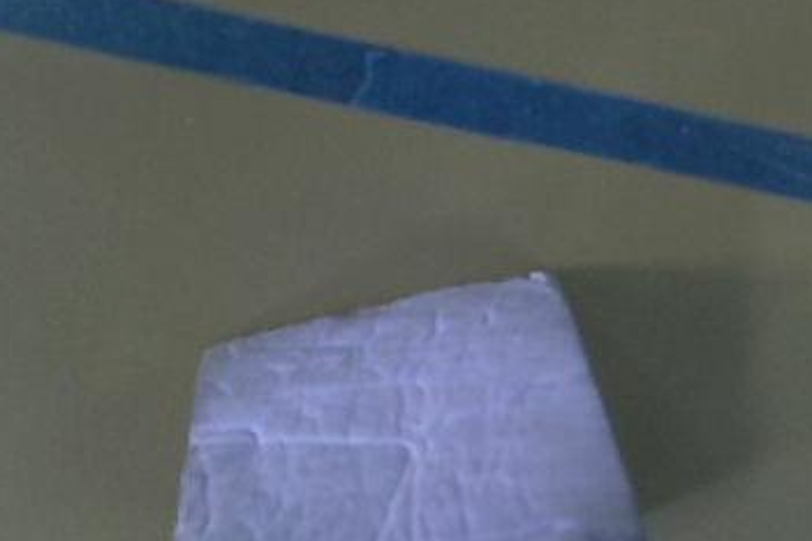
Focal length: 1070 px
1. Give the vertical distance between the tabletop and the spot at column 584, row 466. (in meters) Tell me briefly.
It's 0.047 m up.
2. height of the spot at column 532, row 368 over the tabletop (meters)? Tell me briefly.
Its height is 0.026 m.
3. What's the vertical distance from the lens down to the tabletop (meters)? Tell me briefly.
The camera is at 0.148 m.
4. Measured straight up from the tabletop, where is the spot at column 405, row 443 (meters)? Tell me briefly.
Its height is 0.037 m.
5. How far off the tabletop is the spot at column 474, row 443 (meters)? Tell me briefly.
It's 0.040 m up.
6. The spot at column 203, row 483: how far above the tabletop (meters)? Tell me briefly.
It's 0.037 m up.
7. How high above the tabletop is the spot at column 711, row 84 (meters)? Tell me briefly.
It's 0.000 m up.
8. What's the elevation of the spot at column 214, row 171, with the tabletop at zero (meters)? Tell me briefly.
It's 0.000 m up.
